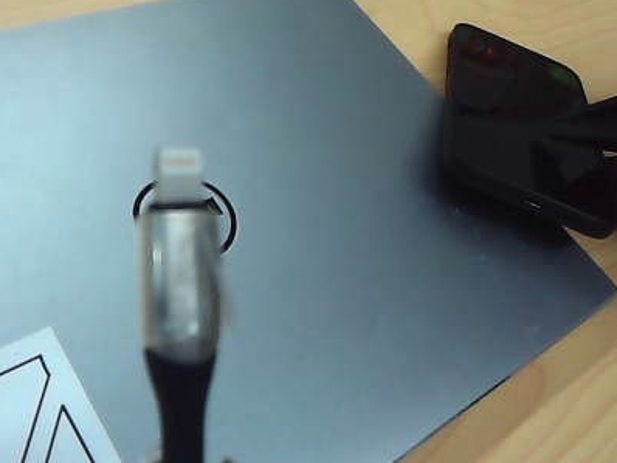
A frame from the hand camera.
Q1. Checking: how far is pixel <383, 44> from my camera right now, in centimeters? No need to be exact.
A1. roughly 37 cm

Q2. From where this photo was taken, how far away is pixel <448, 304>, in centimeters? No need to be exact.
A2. roughly 29 cm

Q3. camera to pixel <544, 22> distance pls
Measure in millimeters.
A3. roughly 476 mm

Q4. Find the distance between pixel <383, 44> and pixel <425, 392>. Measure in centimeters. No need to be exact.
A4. roughly 19 cm

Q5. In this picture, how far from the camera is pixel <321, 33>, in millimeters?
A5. roughly 358 mm

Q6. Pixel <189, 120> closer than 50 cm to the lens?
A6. yes

